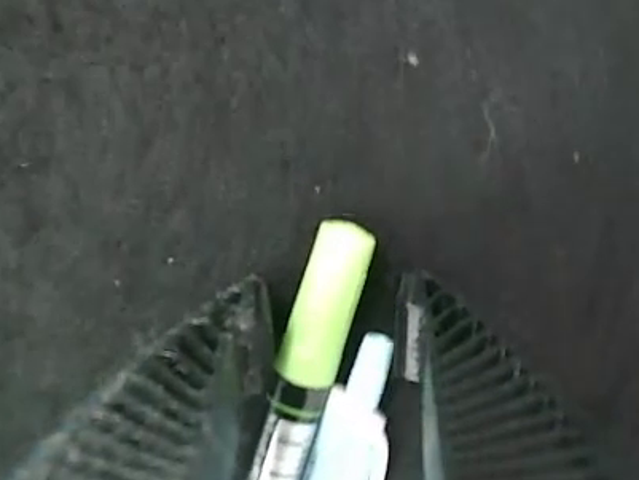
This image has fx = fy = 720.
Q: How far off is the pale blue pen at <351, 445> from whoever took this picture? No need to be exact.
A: 13 cm
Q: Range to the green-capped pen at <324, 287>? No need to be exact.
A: 12 cm
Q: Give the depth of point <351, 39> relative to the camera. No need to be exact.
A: 12 cm
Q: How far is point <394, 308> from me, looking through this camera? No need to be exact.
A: 13 cm
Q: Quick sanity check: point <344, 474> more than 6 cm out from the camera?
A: yes
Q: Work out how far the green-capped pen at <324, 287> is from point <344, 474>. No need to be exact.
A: 3 cm
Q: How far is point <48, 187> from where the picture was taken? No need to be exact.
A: 13 cm
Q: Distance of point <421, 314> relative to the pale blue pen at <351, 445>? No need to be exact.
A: 3 cm
